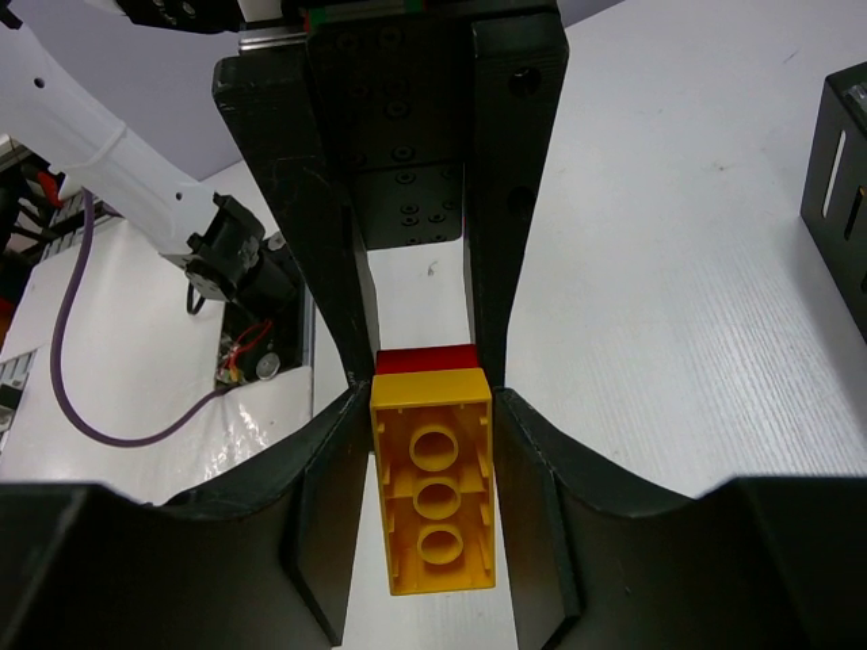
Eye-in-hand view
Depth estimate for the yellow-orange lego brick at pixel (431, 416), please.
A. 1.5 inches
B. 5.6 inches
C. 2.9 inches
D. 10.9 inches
B

